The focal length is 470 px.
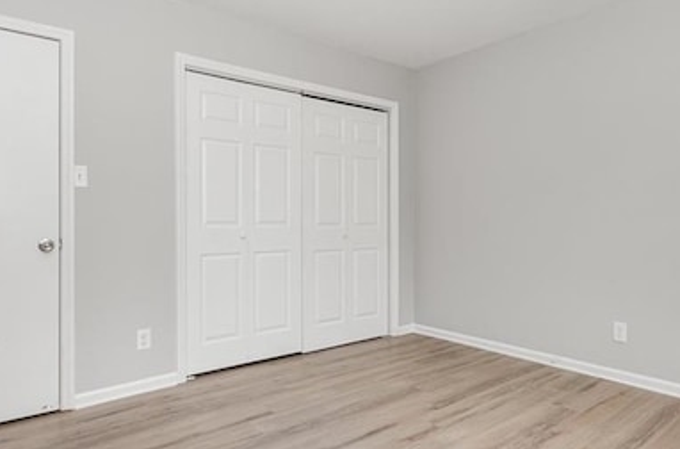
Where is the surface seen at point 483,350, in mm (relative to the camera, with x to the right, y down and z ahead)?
(1201, 1041, 3805)

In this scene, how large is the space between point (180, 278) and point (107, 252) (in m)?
0.47

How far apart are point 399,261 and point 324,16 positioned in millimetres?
2187

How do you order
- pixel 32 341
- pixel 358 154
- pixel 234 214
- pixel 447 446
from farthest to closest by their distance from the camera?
pixel 358 154 > pixel 234 214 > pixel 32 341 > pixel 447 446

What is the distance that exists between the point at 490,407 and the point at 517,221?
1.54 metres

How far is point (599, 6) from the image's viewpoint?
3.06 metres

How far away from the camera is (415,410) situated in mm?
2615

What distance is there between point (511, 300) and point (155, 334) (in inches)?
102

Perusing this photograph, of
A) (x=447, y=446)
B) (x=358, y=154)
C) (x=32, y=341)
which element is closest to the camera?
(x=447, y=446)

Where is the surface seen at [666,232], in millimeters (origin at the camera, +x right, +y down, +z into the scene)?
(2030, 50, 2756)

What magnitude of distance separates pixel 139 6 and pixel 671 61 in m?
3.31

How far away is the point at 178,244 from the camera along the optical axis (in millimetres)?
3187

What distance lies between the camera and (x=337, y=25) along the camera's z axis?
11.5ft

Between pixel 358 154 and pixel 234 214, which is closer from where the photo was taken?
pixel 234 214

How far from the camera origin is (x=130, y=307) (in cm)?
300

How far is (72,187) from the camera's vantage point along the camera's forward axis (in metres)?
2.80

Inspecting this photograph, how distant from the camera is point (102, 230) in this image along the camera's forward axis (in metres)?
2.91

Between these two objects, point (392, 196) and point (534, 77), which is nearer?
point (534, 77)

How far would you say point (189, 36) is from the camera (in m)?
3.22

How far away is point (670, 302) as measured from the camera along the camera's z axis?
2741 mm

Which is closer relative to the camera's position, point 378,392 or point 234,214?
point 378,392

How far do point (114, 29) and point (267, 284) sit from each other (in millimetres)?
1947

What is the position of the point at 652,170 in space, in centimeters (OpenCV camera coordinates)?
(198, -34, 283)
